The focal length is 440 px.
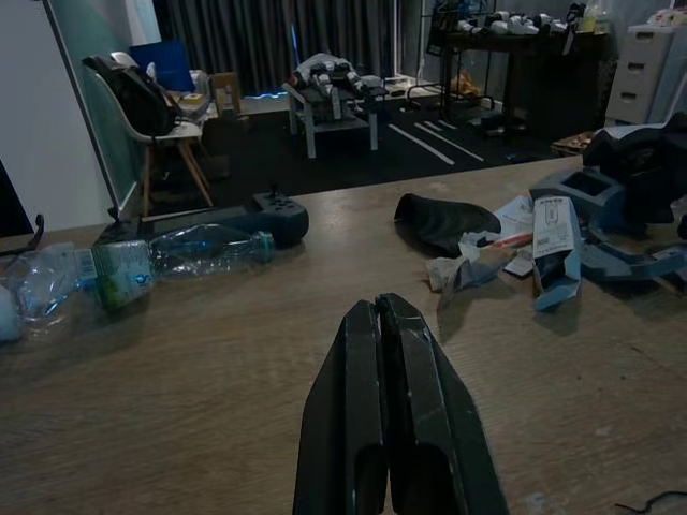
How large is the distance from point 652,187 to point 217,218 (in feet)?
1.321

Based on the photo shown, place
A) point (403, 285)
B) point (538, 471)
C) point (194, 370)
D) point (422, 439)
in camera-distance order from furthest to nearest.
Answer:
point (403, 285) → point (194, 370) → point (538, 471) → point (422, 439)

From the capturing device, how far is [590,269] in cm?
36.0

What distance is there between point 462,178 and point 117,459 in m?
0.488

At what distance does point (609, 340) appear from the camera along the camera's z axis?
0.973ft

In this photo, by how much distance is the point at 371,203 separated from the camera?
52.2 centimetres

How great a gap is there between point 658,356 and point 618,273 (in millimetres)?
81

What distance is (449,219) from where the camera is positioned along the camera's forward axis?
429 mm

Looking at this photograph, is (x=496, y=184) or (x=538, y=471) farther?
(x=496, y=184)

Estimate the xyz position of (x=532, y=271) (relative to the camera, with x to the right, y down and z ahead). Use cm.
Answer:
(15.4, 1.4, 36.4)

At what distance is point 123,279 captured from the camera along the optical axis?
340 millimetres

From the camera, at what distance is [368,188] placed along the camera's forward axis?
1.852 feet

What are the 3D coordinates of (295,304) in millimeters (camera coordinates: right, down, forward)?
(-41, 39, 352)

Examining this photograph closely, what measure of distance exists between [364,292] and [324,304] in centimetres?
3.4

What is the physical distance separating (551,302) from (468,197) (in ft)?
0.714

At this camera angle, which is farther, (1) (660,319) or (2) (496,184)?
(2) (496,184)

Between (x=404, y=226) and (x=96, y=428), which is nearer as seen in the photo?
(x=96, y=428)

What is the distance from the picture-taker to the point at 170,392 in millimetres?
275

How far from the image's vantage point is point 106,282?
0.332 metres

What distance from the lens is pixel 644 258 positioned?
1.189 ft

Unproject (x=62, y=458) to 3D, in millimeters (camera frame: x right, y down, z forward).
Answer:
(-153, 110, 237)

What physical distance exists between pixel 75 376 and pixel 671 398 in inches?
14.42

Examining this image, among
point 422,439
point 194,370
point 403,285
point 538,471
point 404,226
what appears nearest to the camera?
point 422,439
